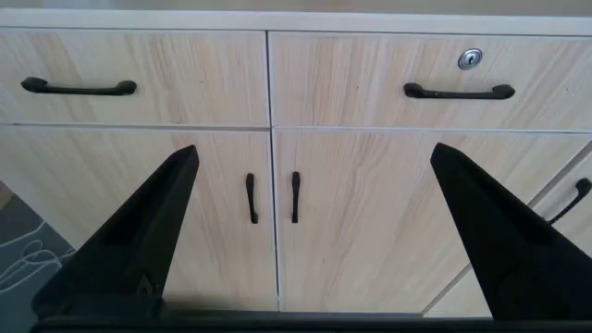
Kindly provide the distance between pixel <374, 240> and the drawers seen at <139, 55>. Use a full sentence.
Pixel <374, 240> and the drawers seen at <139, 55> sit about 59.4 cm from each other.
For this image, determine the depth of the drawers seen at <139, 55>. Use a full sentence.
The drawers seen at <139, 55> lies at roughly 32.7 cm from the camera.
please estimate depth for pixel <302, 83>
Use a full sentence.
Seen from the camera, pixel <302, 83> lies at a depth of 36.3 cm.
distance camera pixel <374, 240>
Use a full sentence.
Pixel <374, 240> sits 70.6 cm from the camera.
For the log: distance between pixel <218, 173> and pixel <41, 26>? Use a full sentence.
distance from pixel <218, 173> to pixel <41, 26> is roughly 27.8 cm
